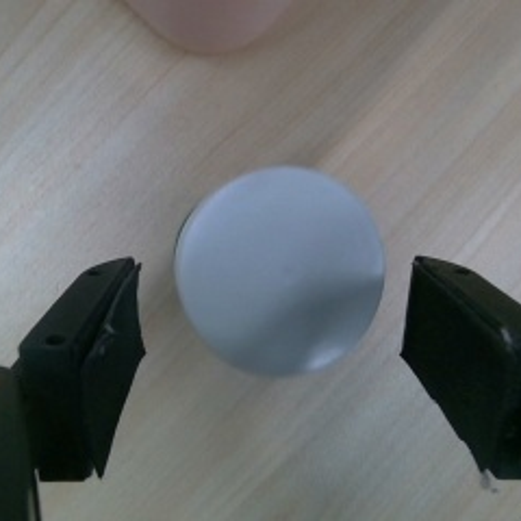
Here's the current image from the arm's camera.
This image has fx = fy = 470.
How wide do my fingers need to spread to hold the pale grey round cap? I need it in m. Approximately 0.048 m
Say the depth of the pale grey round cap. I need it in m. Approximately 0.108 m
